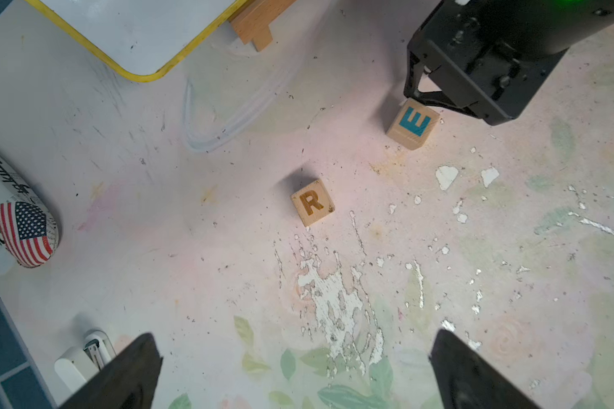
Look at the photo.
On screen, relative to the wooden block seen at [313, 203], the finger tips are lower.
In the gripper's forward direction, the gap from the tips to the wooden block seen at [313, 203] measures 15 cm.
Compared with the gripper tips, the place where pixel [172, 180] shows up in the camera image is higher.
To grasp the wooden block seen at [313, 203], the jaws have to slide right.
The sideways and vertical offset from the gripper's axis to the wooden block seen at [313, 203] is 2 cm to the right and 4 cm down.
